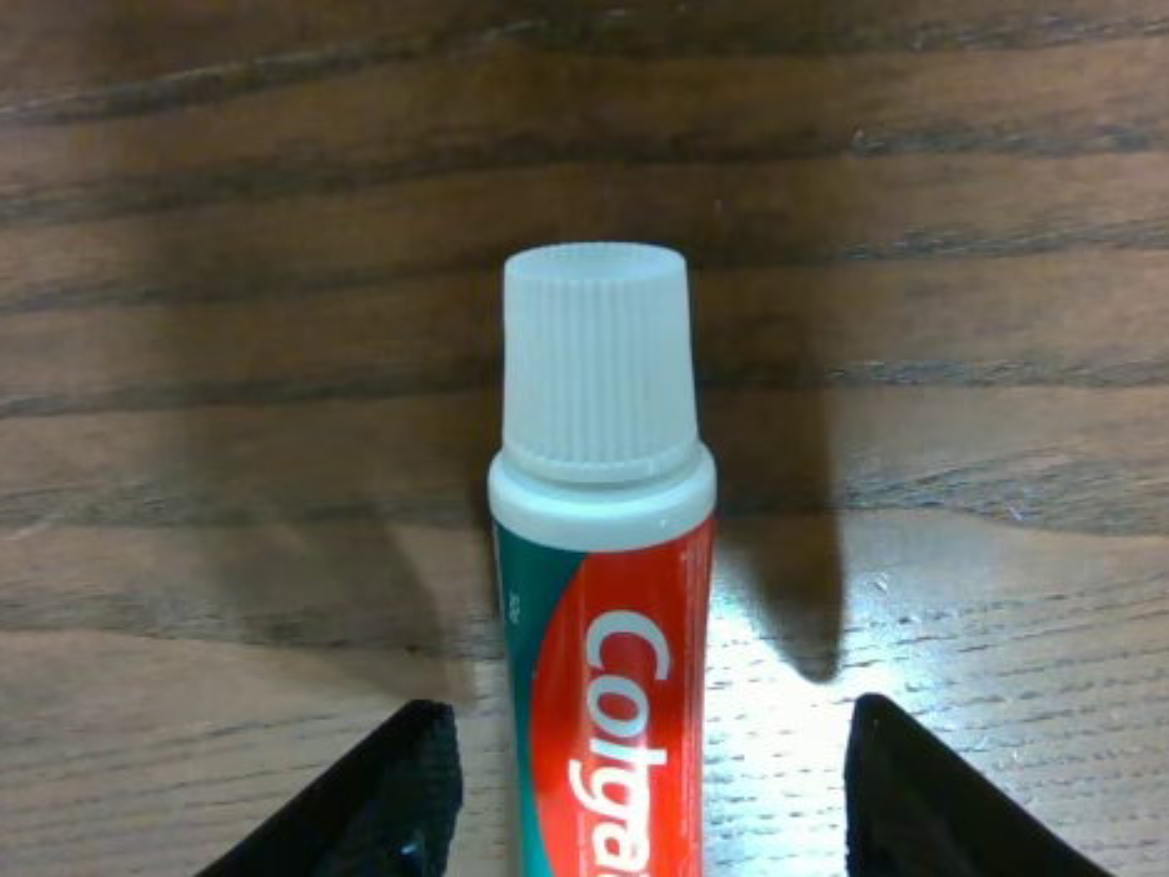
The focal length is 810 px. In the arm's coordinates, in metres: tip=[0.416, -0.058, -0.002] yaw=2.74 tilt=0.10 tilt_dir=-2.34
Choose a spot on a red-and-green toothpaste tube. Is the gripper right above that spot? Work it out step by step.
Red-and-green toothpaste tube: at (605, 463)
Spot straight below the gripper: (624, 738)
Error right in the picture ~ -0.002 m
Error up in the picture ~ 0.040 m
Picture right, in the arm's axes = (cos(yaw), sin(yaw)) = (cos(2.74), sin(2.74)) = (-0.920, 0.391)
Picture up, in the arm's axes = (-sin(yaw), cos(yaw)) = (-0.391, -0.920)
Move = error right * picture right + error up * picture up = -0.002 * (-0.920, 0.391) + 0.040 * (-0.391, -0.920) = (-0.014, -0.038) m
New position = tip + move = (0.416, -0.058) + (-0.014, -0.038) = (0.402, -0.096) m
Distance to move = sqrt((-0.014)**2 + (-0.038)**2) = 0.040 m
Lined up (within 0.02 m)? 0.040 >= 0.02, so no
